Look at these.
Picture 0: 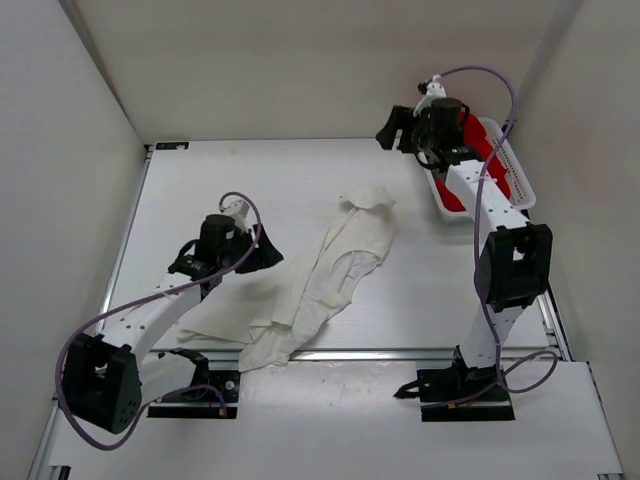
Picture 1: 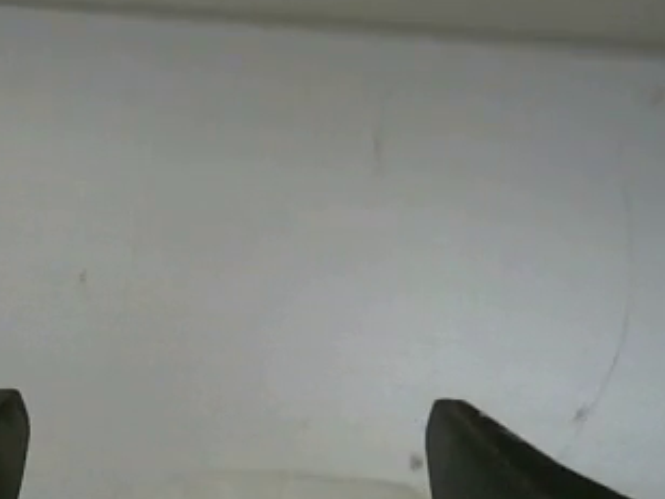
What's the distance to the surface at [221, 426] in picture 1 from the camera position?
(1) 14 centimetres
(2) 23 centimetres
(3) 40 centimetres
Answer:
3
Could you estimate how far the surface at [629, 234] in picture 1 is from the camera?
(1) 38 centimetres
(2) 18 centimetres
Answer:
1
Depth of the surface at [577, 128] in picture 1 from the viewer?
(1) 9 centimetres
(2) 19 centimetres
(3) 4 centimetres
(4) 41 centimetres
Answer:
4
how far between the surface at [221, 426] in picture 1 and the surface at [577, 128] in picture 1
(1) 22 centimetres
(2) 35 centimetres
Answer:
1
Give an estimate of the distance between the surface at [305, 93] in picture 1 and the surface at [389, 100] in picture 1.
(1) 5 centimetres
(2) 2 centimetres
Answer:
1
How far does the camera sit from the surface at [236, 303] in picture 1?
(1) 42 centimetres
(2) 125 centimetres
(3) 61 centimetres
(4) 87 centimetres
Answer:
1
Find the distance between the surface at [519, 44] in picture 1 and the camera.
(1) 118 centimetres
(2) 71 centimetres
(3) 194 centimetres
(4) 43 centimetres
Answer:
4
